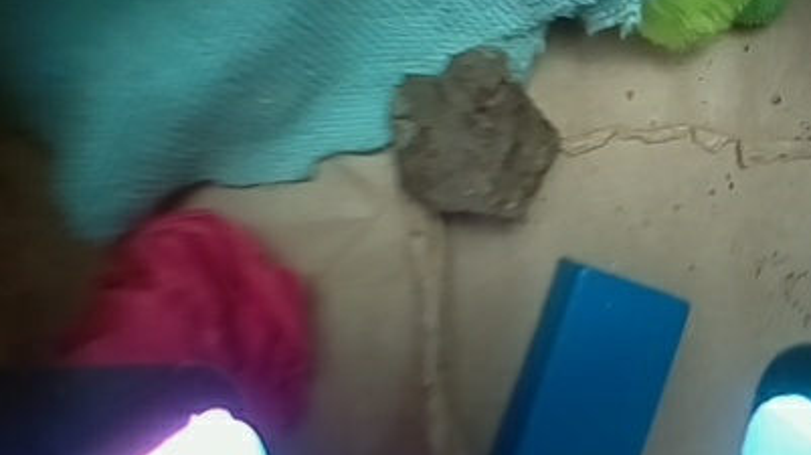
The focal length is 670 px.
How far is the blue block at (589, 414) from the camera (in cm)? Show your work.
Real size: about 2.9 cm
Edge pixels: (517, 390), (645, 434)
Apparent size = sqrt((645 - 517)^2 + (434 - 390)^2) = 135 px
Depth = focal length * real size / apparent size = 670 * 2.9 / 135 = 14.4 cm
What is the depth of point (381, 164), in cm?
14.1
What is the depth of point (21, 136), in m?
0.124
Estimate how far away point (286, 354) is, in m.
0.126
